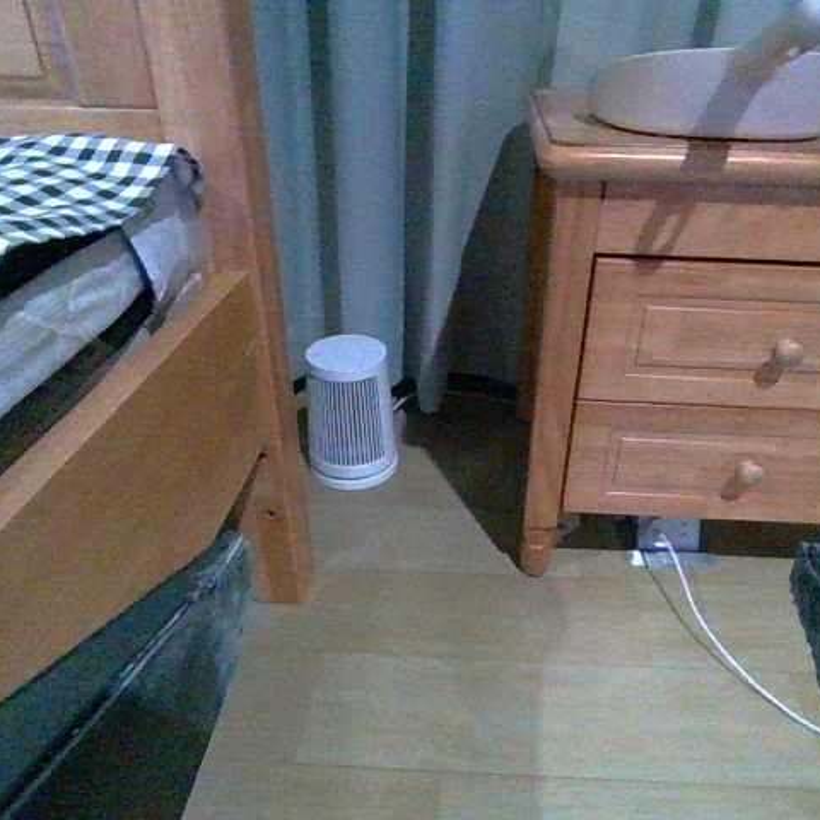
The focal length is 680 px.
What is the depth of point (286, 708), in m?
0.696
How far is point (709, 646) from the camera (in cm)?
76.1
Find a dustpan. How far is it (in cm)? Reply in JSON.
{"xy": [721, 84], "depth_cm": 55.7}
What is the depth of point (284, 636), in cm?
76.9
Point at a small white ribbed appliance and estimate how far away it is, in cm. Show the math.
Pixel: (349, 412)
Endpoints: (345, 334), (355, 490)
Size in the image = sqrt((355 - 345)^2 + (490 - 334)^2) = 156 px
True size: about 22.6 cm
Depth = focal length * true size / size in the image = 680 * 22.6 / 156 = 98.5 cm
